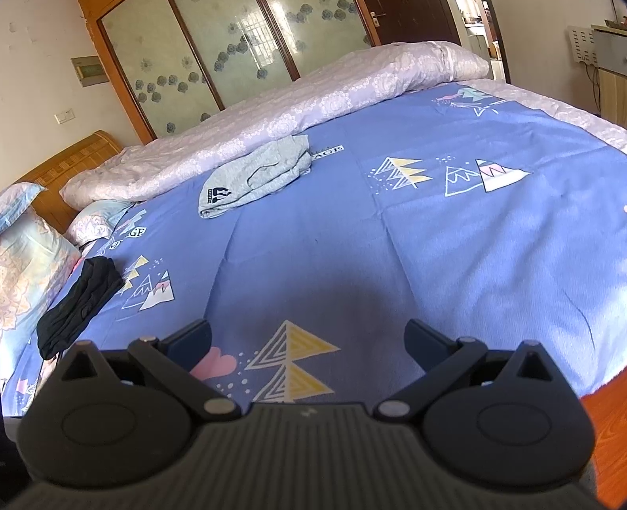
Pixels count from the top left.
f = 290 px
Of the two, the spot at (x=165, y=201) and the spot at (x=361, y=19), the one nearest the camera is the spot at (x=165, y=201).
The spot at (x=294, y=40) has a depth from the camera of 171 centimetres.
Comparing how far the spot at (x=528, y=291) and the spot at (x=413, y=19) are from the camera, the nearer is the spot at (x=528, y=291).
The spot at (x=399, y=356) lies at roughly 22 centimetres from the camera.
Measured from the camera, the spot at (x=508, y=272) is 23 centimetres away.
